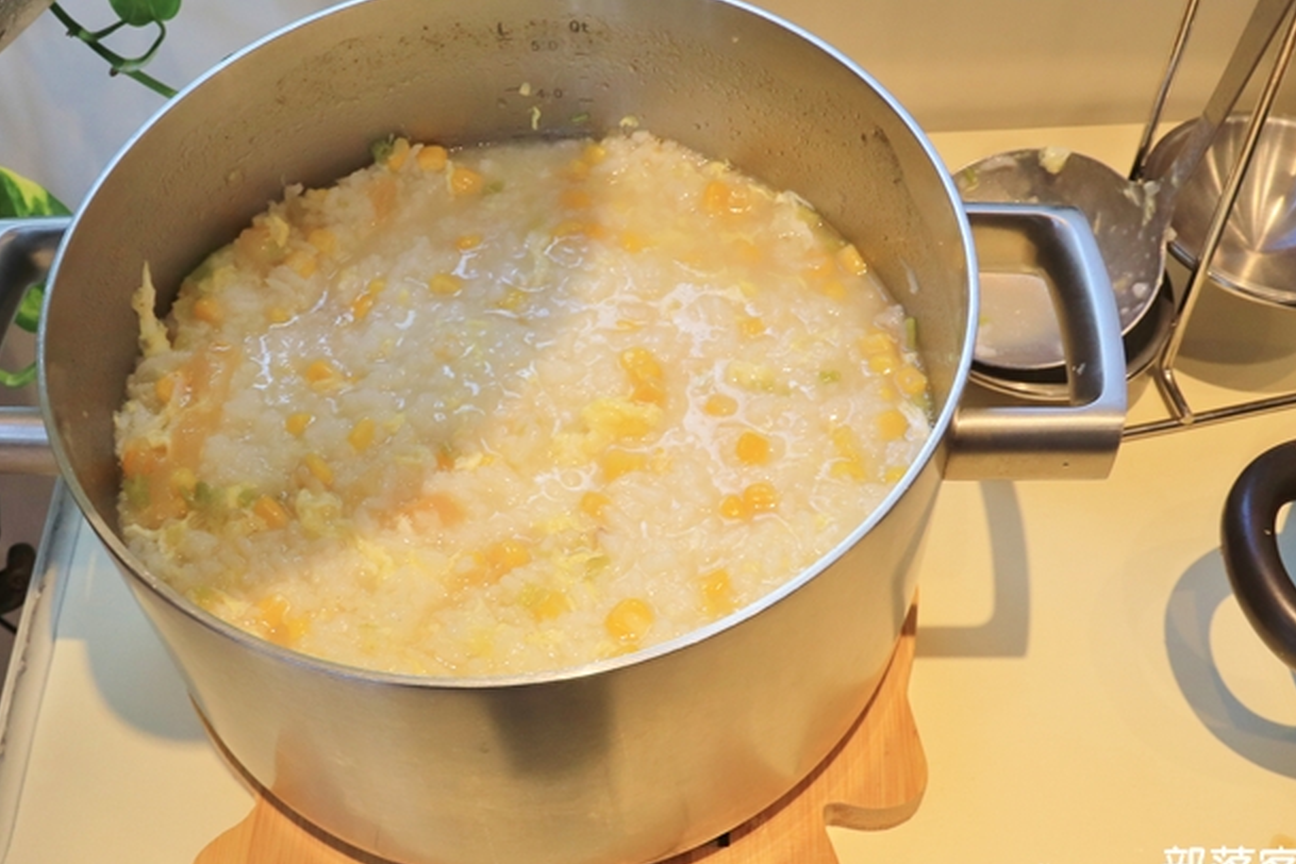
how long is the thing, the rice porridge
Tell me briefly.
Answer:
around 259 millimeters
